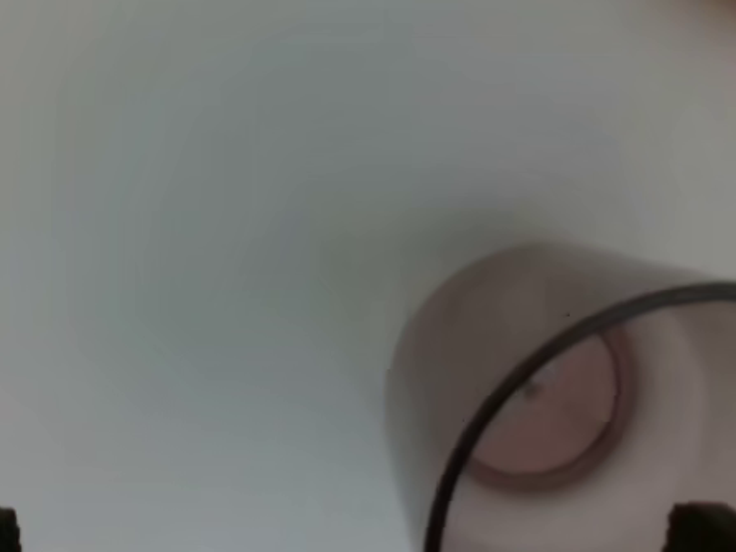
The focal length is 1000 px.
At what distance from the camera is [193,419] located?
21.6cm

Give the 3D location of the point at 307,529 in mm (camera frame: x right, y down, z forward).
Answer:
(-13, 56, 221)

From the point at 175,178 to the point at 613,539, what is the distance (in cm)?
12.3

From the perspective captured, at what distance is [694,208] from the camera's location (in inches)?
8.60

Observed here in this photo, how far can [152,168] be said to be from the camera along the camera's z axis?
0.209 meters

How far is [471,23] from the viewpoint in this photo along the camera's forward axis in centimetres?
21.1

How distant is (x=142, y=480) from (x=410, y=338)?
0.217 ft

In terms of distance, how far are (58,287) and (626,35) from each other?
0.130m

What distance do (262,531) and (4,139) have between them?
0.101 m

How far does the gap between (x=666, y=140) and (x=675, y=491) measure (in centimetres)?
7.5

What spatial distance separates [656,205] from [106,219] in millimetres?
116

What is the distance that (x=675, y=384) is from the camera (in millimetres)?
221

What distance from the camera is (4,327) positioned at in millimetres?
210

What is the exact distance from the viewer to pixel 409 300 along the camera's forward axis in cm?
21.6

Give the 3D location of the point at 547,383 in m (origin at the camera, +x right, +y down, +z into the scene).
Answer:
(0.039, 0.024, 0.223)

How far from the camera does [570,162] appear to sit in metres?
0.215

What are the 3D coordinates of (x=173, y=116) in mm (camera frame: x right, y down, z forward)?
(-41, -33, 208)

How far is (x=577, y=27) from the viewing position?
21.2 centimetres
